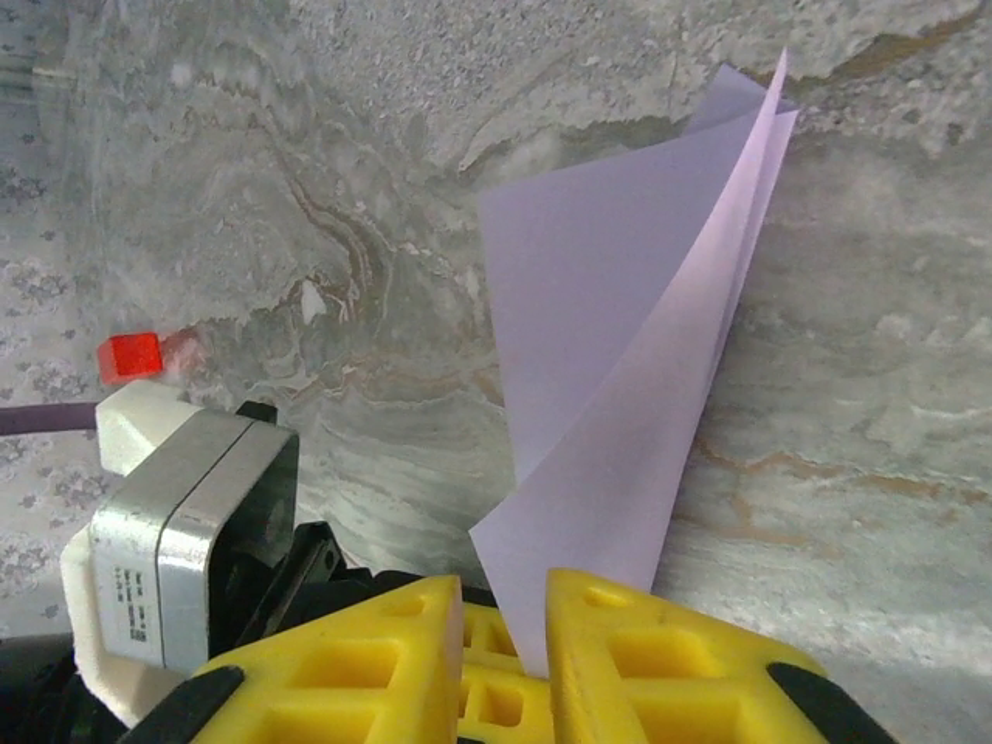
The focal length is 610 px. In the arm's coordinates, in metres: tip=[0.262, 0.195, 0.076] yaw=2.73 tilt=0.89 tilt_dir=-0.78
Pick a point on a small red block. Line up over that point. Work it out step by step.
Small red block: at (129, 357)
Spot straight below the gripper: (712, 501)
Gap right in the picture ≈ -0.432 m
Gap up in the picture ≈ -0.001 m
Picture right, in the arm's axes = (cos(yaw), sin(yaw)) = (cos(2.73), sin(2.73)) = (-0.916, 0.400)
Picture up, in the arm's axes = (-sin(yaw), cos(yaw)) = (-0.400, -0.916)
Move = gap right · picture right + gap up · picture up = -0.432 · (-0.916, 0.400) + (-0.001) · (-0.400, -0.916) = (0.396, -0.172) m
Goal = tip + move = (0.262, 0.195) + (0.396, -0.172) = (0.658, 0.023) m
Length of the move = √(0.396² + (-0.172)²) = 0.432 m
Lined up before the move (within 0.02 m)? 0.432 ≥ 0.02, so no
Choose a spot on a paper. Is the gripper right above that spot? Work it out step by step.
Paper: at (617, 256)
Spot straight below the gripper: (712, 501)
Gap right in the picture ≈ -0.025 m
Gap up in the picture ≈ 0.054 m
Picture right, in the arm's axes = (cos(yaw), sin(yaw)) = (cos(2.73), sin(2.73)) = (-0.916, 0.400)
Picture up, in the arm's axes = (-sin(yaw), cos(yaw)) = (-0.400, -0.916)
Move = gap right · picture right + gap up · picture up = -0.025 · (-0.916, 0.400) + 0.054 · (-0.400, -0.916) = (0.001, -0.059) m
Goal = tip + move = (0.262, 0.195) + (0.001, -0.059) = (0.263, 0.136) m
Length of the move = √(0.001² + (-0.059)²) = 0.059 m
Lined up (within 0.02 m)? 0.059 ≥ 0.02, so no
